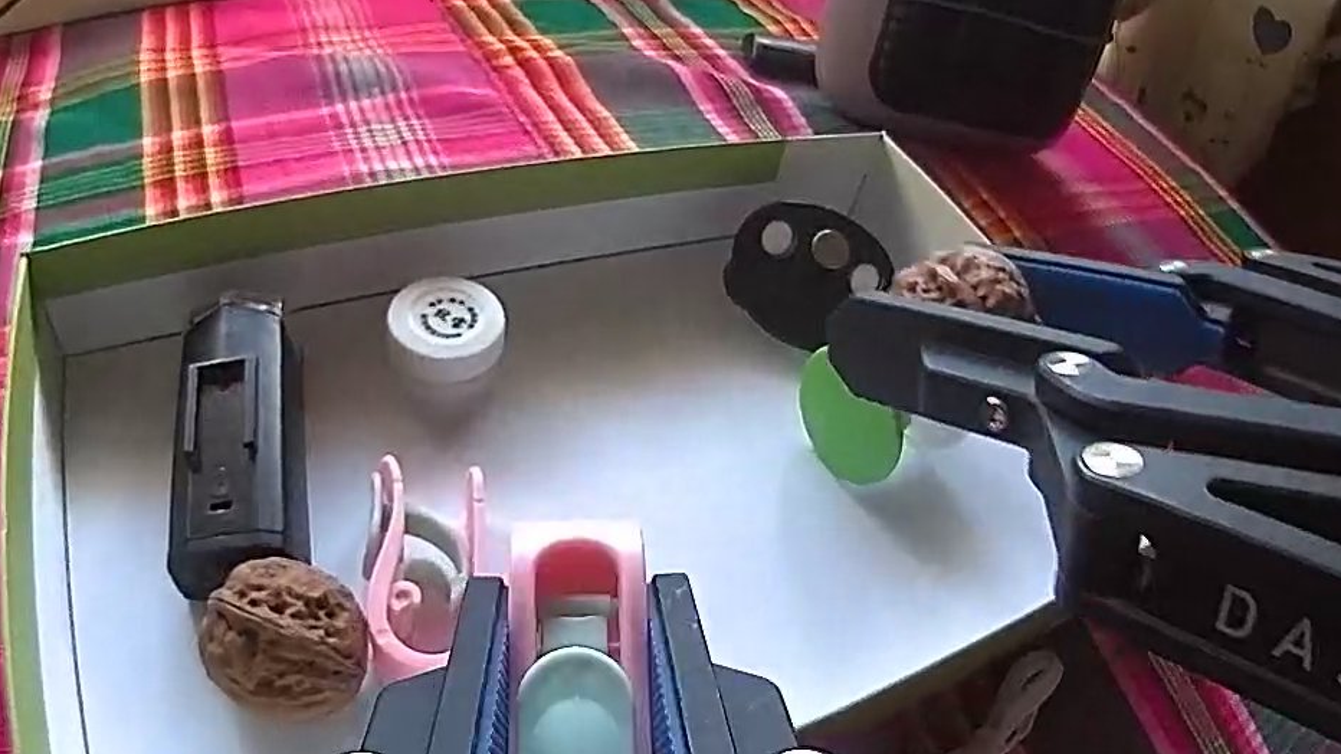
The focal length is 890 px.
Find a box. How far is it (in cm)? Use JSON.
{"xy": [641, 402], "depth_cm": 21.1}
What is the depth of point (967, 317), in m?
0.13
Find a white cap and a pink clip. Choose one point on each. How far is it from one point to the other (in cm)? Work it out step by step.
White cap: at (448, 330), depth ≈ 19.3 cm
Pink clip: at (409, 629), depth ≈ 15.1 cm
Difference in the image plane ≈ 5.5 cm
Depth difference = 19.3 - 15.1 = 4.2 cm
Straight-line distance = sqrt(difference in the image plane^2 + depth difference^2) = sqrt(5.5^2 + 4.2^2) = 6.9 cm
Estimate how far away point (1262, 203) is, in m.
0.80
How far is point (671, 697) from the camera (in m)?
0.09
